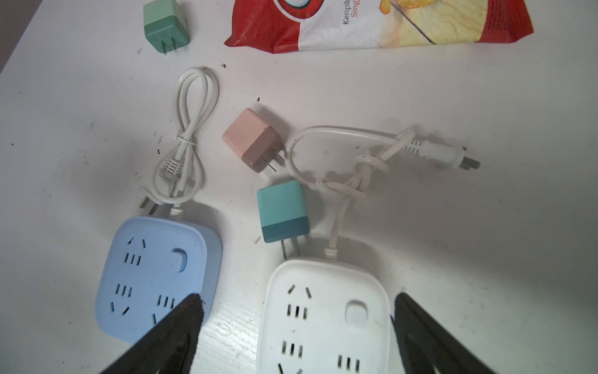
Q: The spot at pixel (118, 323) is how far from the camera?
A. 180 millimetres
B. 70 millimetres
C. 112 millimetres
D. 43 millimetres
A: A
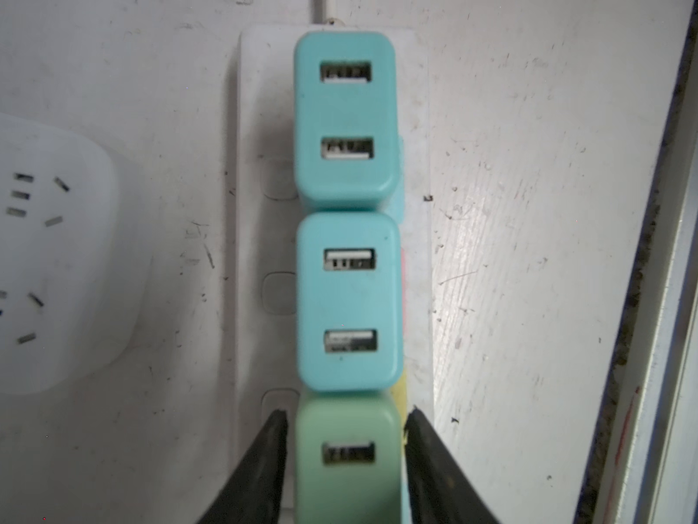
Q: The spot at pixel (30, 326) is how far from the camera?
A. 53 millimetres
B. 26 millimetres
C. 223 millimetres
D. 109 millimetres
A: D
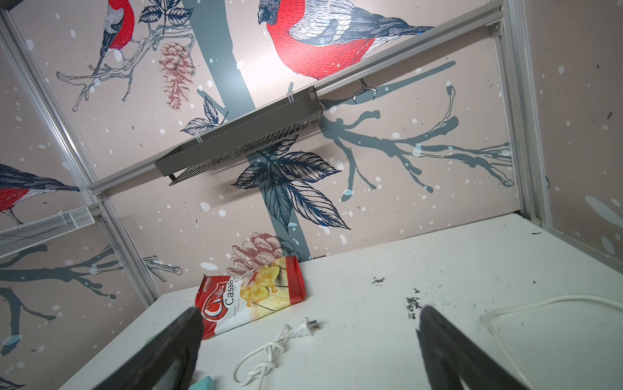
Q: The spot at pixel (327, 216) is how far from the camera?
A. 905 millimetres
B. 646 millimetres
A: B
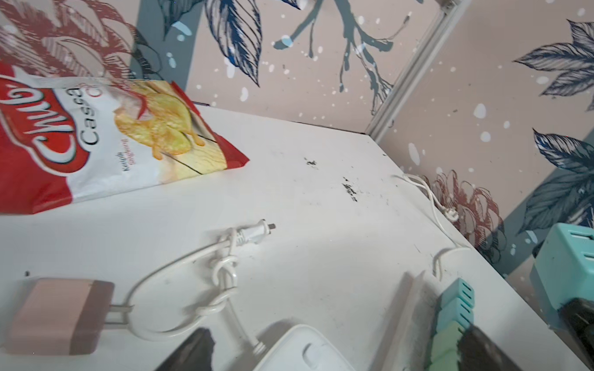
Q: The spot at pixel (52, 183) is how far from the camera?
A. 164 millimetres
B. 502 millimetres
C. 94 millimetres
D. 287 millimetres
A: D
